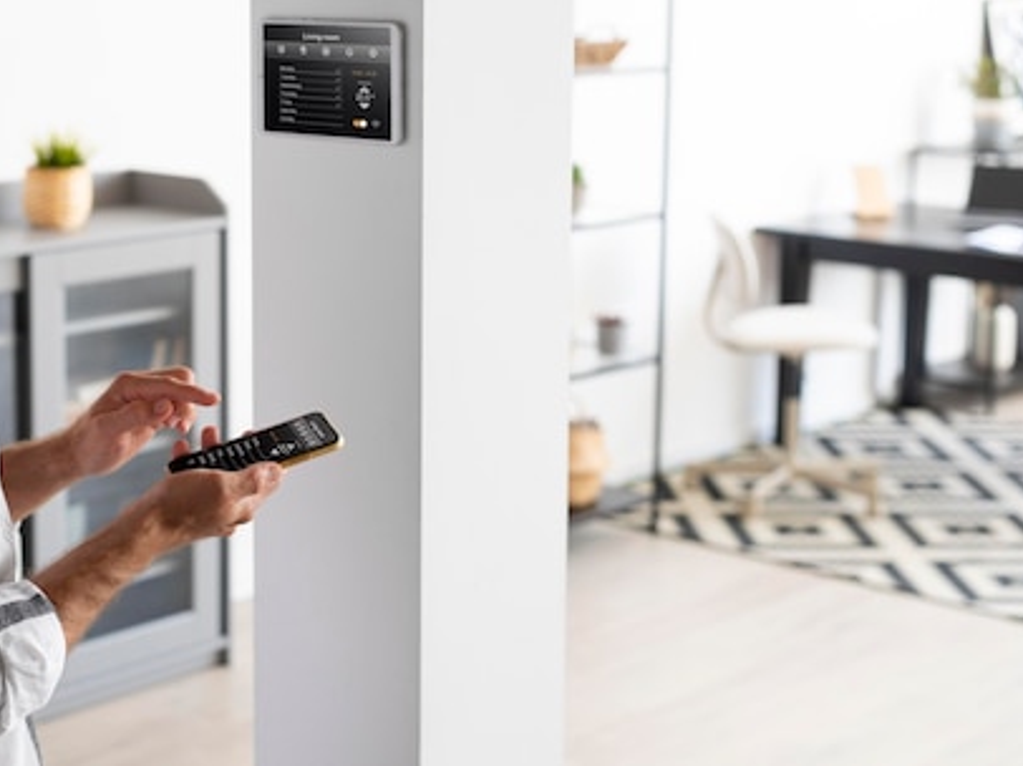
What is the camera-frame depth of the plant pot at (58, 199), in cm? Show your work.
Opposite edges: (22, 199), (93, 199)
Physical size across the line of sight ≈ 15.3 cm
Apparent size = 93 − 22 = 71 px
Focal length ≈ 1890 px
Distance = focal length × physical size ÷ apparent size = 1890 × 15.3 ÷ 71 = 407.3 cm
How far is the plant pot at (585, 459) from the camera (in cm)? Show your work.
Opposite edges: (586, 417), (585, 509)
Physical size across the line of sight ≈ 25.3 cm
Apparent size = √((586 − 585)² + (509 − 417)²) = 92 px
Distance = focal length × physical size ÷ apparent size = 1890 × 25.3 ÷ 92 = 519.8 cm
